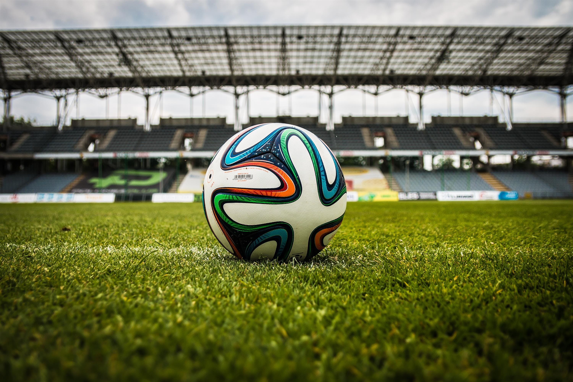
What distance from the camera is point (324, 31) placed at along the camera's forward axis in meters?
24.4

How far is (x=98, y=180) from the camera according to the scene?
97.8 ft

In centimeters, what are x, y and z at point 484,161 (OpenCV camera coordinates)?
(1980, -294, 3256)

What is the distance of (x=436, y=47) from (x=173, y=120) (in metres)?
26.0

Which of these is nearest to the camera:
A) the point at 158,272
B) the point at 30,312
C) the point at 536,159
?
the point at 30,312

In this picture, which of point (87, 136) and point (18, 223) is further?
point (87, 136)

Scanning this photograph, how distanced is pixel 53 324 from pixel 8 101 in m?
40.0

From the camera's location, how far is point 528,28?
23438 mm

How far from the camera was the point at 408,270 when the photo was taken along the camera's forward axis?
2373 mm

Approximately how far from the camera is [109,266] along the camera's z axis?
2.48 m

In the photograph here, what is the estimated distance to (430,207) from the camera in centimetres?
1293

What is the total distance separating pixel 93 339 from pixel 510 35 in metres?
31.3

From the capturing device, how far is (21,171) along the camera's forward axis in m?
31.8

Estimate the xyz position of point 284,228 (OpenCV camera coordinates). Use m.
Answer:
(-0.01, 0.28, 2.46)

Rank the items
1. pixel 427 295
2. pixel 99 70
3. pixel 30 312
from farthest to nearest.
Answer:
1. pixel 99 70
2. pixel 427 295
3. pixel 30 312

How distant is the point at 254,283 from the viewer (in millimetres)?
2045

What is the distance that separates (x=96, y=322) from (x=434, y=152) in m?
30.6

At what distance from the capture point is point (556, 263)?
8.60ft

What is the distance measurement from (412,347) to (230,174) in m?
1.71

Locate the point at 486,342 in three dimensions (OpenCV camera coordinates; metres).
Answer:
(0.79, 0.60, 1.28)

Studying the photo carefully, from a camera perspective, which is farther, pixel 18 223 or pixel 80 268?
pixel 18 223

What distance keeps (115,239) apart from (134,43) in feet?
84.6

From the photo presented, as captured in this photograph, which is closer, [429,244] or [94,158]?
[429,244]
